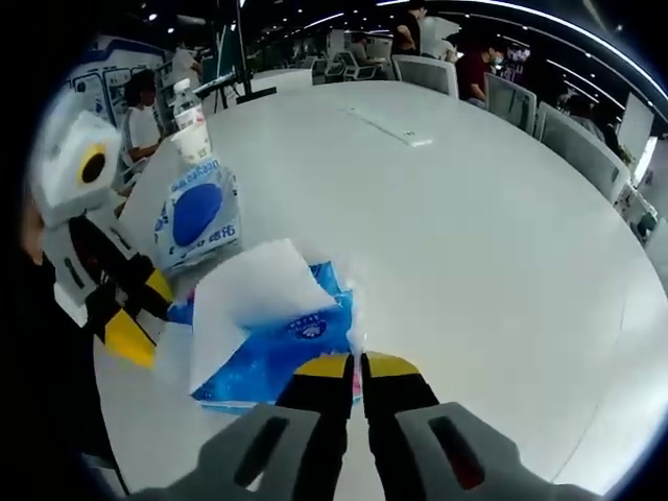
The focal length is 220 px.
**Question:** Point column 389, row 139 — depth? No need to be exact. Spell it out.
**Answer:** three hundred seventy-two millimetres

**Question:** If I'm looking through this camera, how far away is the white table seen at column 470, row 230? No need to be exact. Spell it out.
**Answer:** two hundred thirty millimetres

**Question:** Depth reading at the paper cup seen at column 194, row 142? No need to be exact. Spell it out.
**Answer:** two hundred fifty-eight millimetres

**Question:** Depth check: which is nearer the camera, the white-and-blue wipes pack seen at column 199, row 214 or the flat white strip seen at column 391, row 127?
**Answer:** the white-and-blue wipes pack

